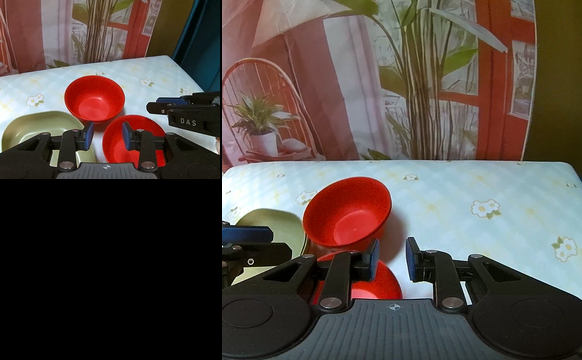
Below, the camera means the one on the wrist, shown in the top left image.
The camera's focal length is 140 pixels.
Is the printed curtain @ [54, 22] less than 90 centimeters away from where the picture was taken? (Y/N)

Y

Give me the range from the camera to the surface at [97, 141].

It's about 25.2 centimeters away.

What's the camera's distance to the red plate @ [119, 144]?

It's about 24.3 centimeters away.

